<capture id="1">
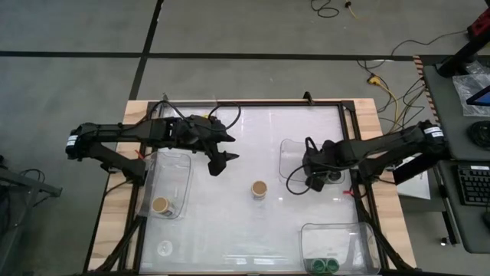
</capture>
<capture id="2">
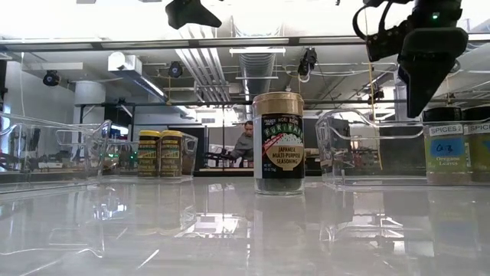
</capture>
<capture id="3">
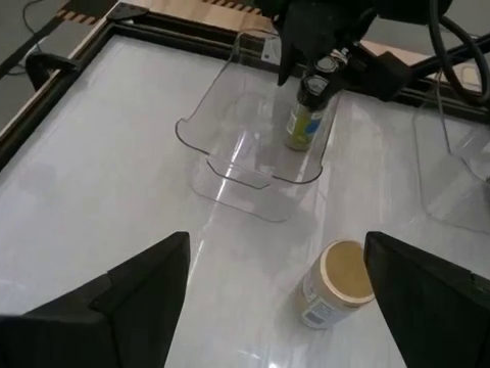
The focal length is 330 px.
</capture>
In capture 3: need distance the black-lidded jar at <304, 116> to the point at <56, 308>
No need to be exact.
The distance is about 17 inches.

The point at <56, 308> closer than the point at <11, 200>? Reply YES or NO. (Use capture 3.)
YES

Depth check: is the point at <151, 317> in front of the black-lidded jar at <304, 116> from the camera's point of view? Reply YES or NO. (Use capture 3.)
YES

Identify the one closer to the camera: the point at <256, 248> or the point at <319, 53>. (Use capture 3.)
The point at <319, 53> is the nearer one.

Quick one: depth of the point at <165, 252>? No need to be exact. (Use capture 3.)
I'd estimate 3 inches.

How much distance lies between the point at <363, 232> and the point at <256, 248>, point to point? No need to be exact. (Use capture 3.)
My estimate is 6 inches.

